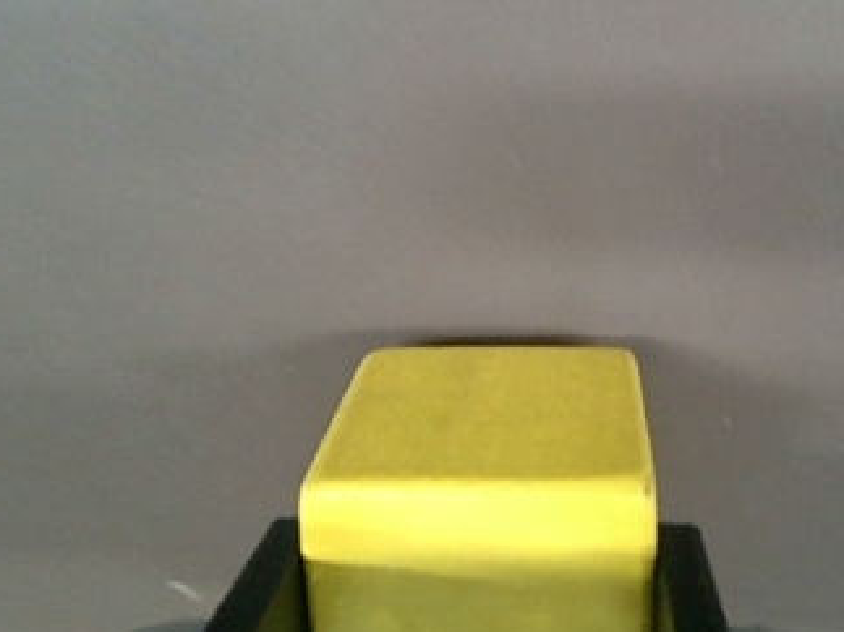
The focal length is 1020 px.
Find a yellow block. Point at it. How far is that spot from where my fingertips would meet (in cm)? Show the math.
Where the fingertips would meet: at (491, 581), depth ≈ 16.4 cm
Yellow block: at (479, 489), depth ≈ 13.7 cm
Forward = object depth - fingertip depth = 13.7 - 16.4 = -2.7 cm
Right of the fingertips ≈ 0.0 cm
Down from the fingertips ≈ -2.2 cm
Distance = √(forward² + right² + down²) = √((-2.7)² + 0.0² + (-2.2)²) = 3.5 cm
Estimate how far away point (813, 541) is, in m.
0.21
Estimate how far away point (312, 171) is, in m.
0.19
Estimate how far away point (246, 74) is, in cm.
18.6
